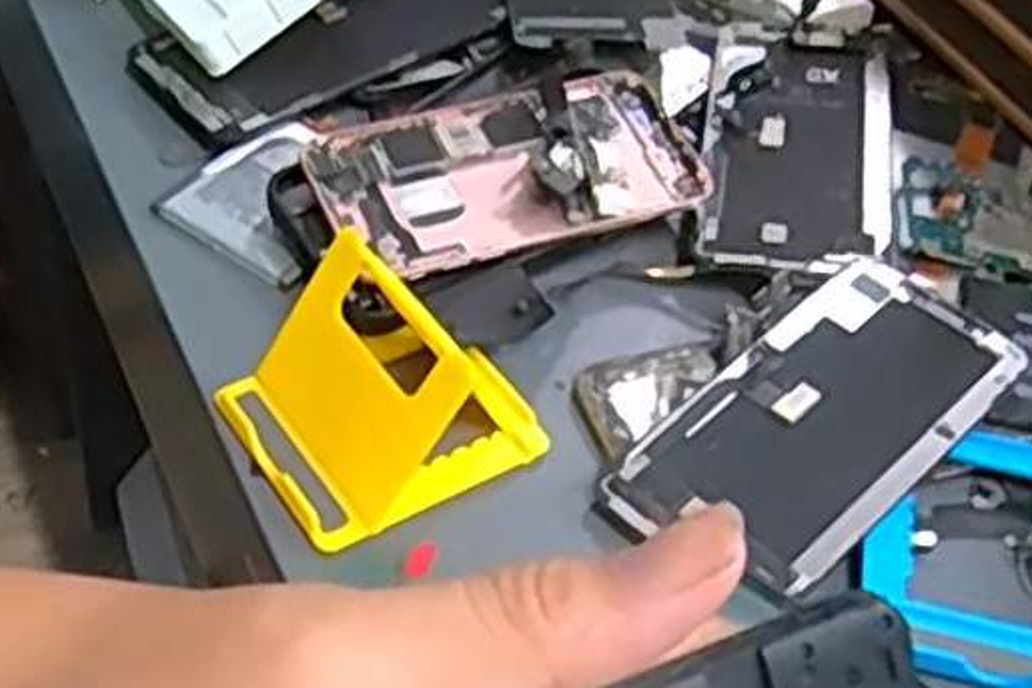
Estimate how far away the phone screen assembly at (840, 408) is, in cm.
40.3
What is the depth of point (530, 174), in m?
0.45
